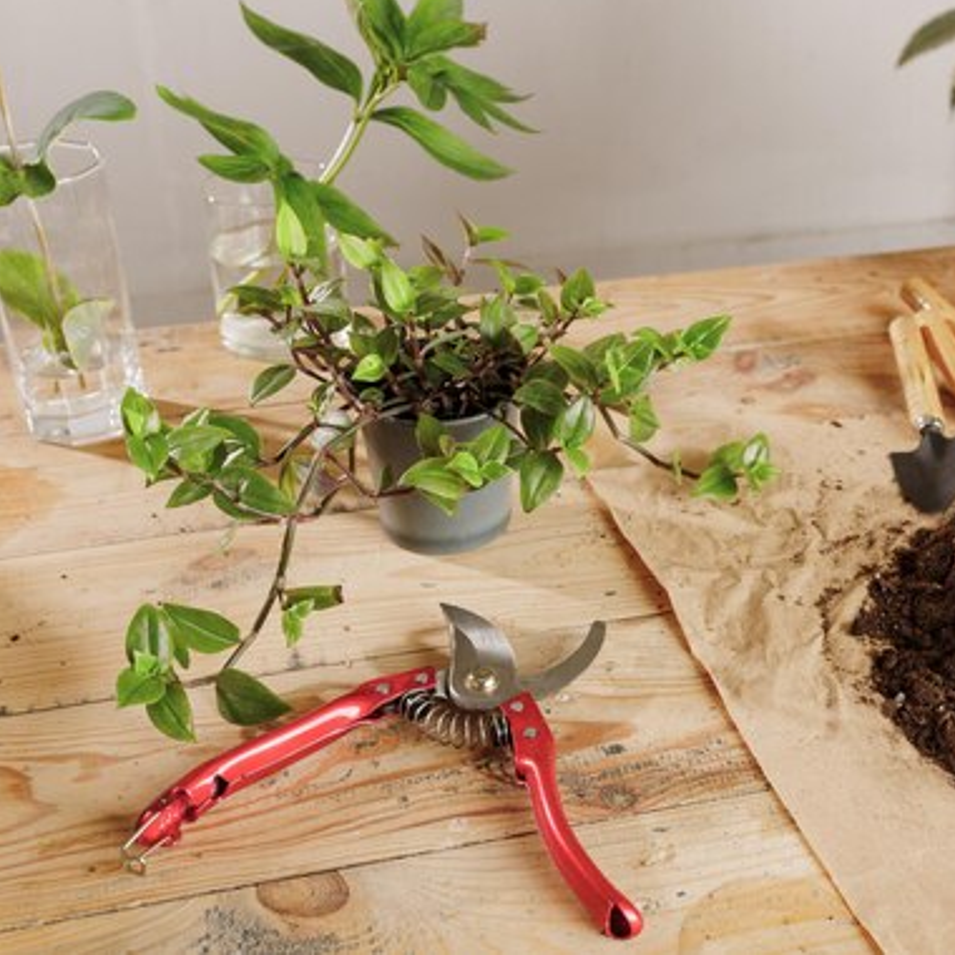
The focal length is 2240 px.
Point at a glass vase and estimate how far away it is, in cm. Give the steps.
Position in the image: (64, 302)
Opposite edges: (54, 144), (79, 443)
Size in pixels = sqrt((79 - 54)^2 + (443 - 144)^2) = 300 px
Real size ≈ 19.7 cm
Distance = focal length * real size / size in pixels = 2240 * 19.7 / 300 = 147.1 cm
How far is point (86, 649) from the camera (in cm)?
132.7
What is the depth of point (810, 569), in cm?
140.6
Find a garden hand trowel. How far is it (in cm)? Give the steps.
Position in the image: (926, 413)
Opposite edges: (905, 317), (941, 511)
Size in pixels = sqrt((941 - 905)^2 + (511 - 317)^2) = 197 px
Real size ≈ 13.0 cm
Distance = focal length * real size / size in pixels = 2240 * 13.0 / 197 = 147.8 cm
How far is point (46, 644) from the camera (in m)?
1.330
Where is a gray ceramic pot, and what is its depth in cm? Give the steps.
Position in the image: (420, 511)
Opposite edges: (368, 425), (483, 544)
Size in pixels = sqrt((483 - 368)^2 + (544 - 425)^2) = 165 px
Real size ≈ 10.3 cm
Distance = focal length * real size / size in pixels = 2240 * 10.3 / 165 = 139.8 cm
